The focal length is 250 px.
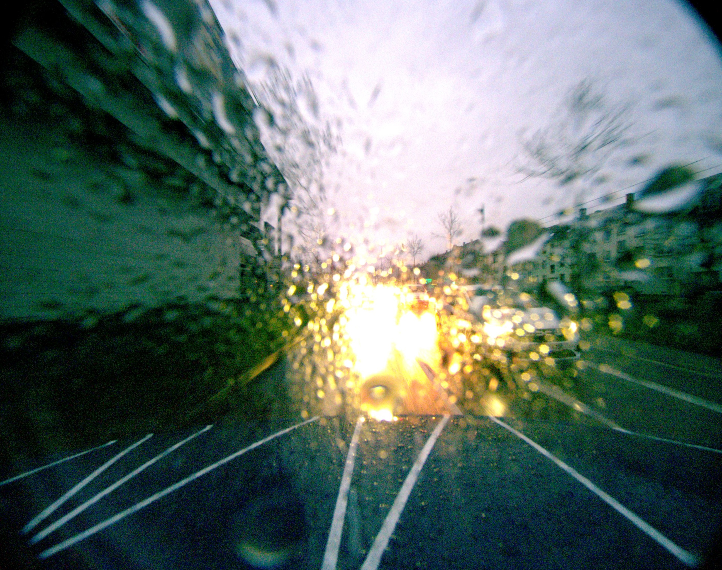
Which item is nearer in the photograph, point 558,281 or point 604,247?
point 604,247

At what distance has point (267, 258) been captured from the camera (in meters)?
35.5

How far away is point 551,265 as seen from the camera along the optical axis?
51827 millimetres

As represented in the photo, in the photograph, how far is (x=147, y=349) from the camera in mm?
6542

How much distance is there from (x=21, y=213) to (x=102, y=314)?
4577 millimetres

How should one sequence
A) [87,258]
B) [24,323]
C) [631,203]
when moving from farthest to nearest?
[631,203], [87,258], [24,323]

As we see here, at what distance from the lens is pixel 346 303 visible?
67.3ft

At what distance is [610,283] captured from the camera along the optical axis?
131 feet

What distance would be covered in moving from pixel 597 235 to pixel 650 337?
48560mm

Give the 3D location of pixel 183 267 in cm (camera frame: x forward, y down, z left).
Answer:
(1783, -142, 1260)

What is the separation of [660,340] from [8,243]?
1994cm

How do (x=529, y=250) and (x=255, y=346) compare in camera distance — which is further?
(x=529, y=250)

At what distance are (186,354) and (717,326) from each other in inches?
584

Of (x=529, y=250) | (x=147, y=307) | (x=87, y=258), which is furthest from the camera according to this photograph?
(x=529, y=250)

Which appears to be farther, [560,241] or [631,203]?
[560,241]

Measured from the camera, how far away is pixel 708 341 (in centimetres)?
584

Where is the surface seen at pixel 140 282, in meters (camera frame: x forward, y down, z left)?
(14.23, -0.31, 12.47)

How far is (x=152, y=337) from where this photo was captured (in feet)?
26.8

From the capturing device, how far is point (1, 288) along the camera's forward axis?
8650 millimetres

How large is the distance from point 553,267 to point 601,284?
1085 cm

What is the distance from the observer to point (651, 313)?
11.6 m

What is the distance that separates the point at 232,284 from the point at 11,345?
723 inches

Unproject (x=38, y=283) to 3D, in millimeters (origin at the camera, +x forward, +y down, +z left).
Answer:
(9637, -180, 12334)
